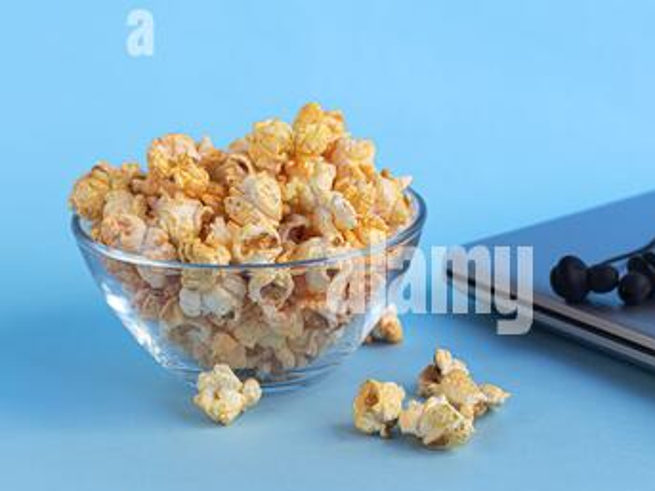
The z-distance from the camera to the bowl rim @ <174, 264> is 85 centimetres.
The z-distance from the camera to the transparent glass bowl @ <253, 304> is 86 centimetres.
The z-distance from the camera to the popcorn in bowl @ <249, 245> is 85 centimetres.
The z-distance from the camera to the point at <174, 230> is 86 centimetres.
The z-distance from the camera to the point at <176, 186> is 87 centimetres.
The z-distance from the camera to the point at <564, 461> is 86 centimetres.
